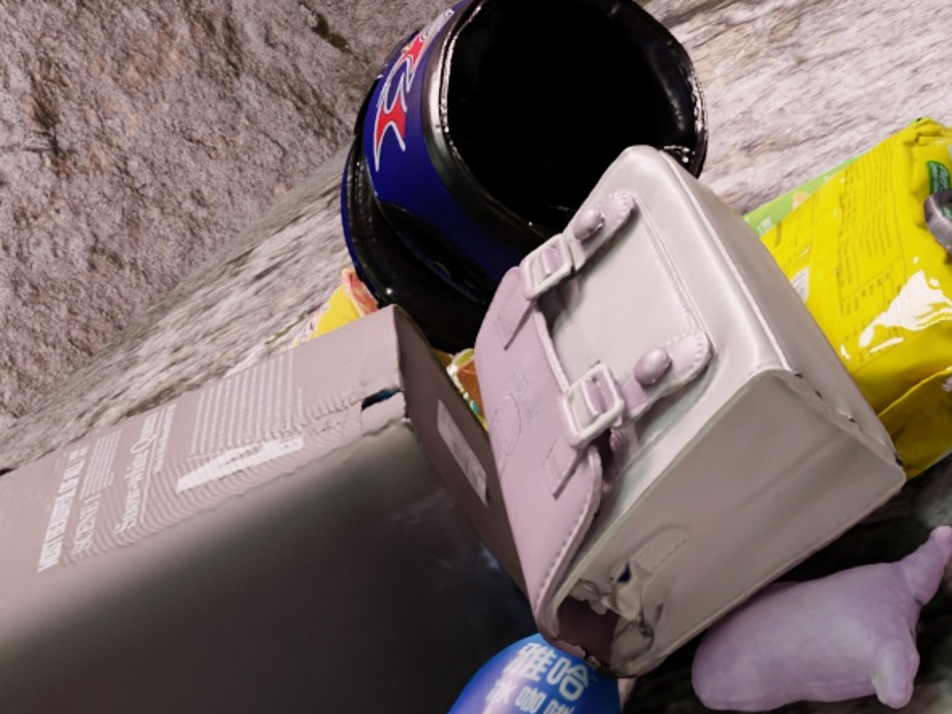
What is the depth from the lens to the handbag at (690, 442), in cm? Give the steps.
Edges: (522, 261), (758, 594)
True size across the view ~ 16.7 cm
Size in pixels = sqrt((758 - 522)**2 + (594 - 261)**2) = 408 px
Focal length ~ 1480 px
Distance = focal length * true size / size in pixels = 1480 * 16.7 / 408 = 60.6 cm
